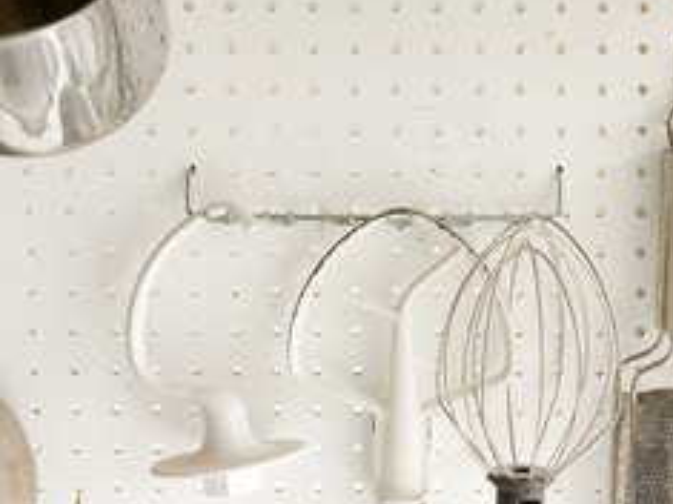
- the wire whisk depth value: 1.49 meters
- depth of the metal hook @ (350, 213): 1.48 meters
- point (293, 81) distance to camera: 1.47 meters
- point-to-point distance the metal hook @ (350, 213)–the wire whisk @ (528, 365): 0.14 meters
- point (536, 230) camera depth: 1.48 meters
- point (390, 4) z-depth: 1.46 meters
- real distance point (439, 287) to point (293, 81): 0.15 meters
